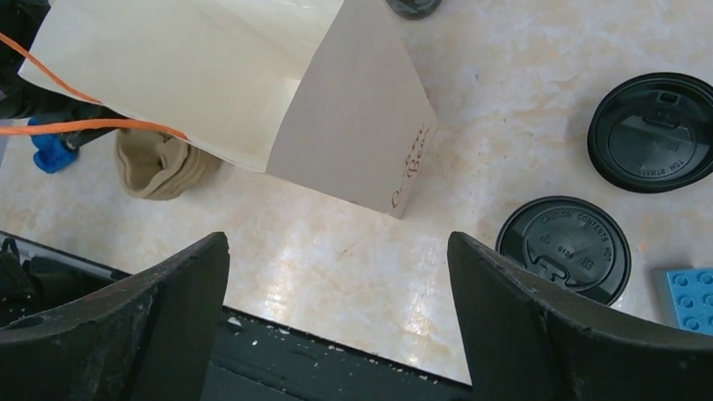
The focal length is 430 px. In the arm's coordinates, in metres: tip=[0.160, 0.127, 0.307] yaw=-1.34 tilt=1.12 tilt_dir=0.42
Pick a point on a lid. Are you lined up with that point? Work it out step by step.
Lid: at (662, 131)
Going straight down, the gripper lands at: (447, 263)
Error right in the picture ≈ 0.180 m
Error up in the picture ≈ 0.101 m
Picture right, in the arm's axes = (cos(yaw), sin(yaw)) = (cos(-1.34), sin(-1.34)) = (0.229, -0.973)
Picture up, in the arm's axes = (-sin(yaw), cos(yaw)) = (0.973, 0.229)
Move = error right · picture right + error up · picture up = 0.180 · (0.229, -0.973) + 0.101 · (0.973, 0.229) = (0.139, -0.152) m
Target = tip + move = (0.160, 0.127) + (0.139, -0.152) = (0.299, -0.025) m
Length of the move = √(0.139² + (-0.152)²) = 0.206 m
Lined up (within 0.02 m)? 0.206 ≥ 0.02, so no
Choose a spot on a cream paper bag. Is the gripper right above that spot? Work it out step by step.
Cream paper bag: at (234, 50)
Going straight down, the gripper lands at: (447, 263)
Error right in the picture ≈ -0.185 m
Error up in the picture ≈ 0.206 m
Picture right, in the arm's axes = (cos(yaw), sin(yaw)) = (cos(-1.34), sin(-1.34)) = (0.229, -0.973)
Picture up, in the arm's axes = (-sin(yaw), cos(yaw)) = (0.973, 0.229)
Move = error right · picture right + error up · picture up = -0.185 · (0.229, -0.973) + 0.206 · (0.973, 0.229) = (0.158, 0.227) m
Target = tip + move = (0.160, 0.127) + (0.158, 0.227) = (0.318, 0.354) m
Length of the move = √(0.158² + 0.227²) = 0.277 m
Lined up (within 0.02 m)? 0.277 ≥ 0.02, so no
